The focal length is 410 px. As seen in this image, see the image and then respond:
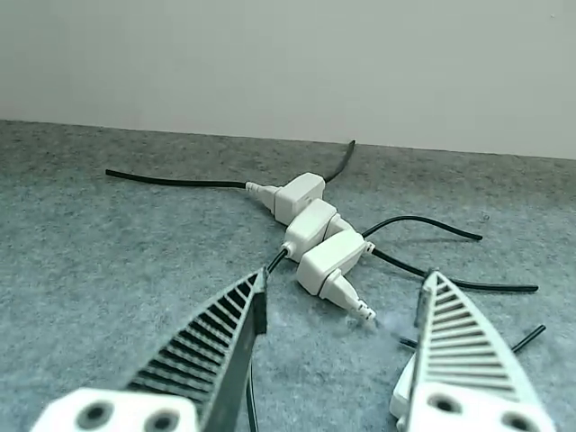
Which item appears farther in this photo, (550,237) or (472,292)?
(550,237)

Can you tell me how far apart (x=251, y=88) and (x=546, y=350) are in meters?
0.347

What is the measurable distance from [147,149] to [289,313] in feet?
0.805

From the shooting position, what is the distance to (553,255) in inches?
13.62

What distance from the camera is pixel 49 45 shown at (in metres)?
0.394

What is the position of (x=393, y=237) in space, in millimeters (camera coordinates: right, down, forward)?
(89, 17, 343)

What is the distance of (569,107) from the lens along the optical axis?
467 mm

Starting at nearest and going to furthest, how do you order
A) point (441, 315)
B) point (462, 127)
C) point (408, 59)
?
point (441, 315), point (408, 59), point (462, 127)

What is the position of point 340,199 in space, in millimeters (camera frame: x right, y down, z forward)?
(49, -16, 381)

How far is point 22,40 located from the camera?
1.278 ft

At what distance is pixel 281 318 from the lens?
0.261 metres

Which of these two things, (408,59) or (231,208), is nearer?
(231,208)

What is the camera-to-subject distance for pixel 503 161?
481 millimetres

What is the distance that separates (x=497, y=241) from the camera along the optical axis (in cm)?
35.3

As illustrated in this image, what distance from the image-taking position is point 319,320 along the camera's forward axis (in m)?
0.263

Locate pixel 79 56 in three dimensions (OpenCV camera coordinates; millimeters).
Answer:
(-206, -158, 402)

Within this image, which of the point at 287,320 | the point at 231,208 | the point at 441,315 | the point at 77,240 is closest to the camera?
the point at 441,315

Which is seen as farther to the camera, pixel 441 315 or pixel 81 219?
pixel 81 219

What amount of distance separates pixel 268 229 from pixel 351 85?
201 millimetres

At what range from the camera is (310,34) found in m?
0.404

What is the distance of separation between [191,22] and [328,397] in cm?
35.1

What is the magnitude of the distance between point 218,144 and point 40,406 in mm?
298

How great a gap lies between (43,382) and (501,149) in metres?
0.507
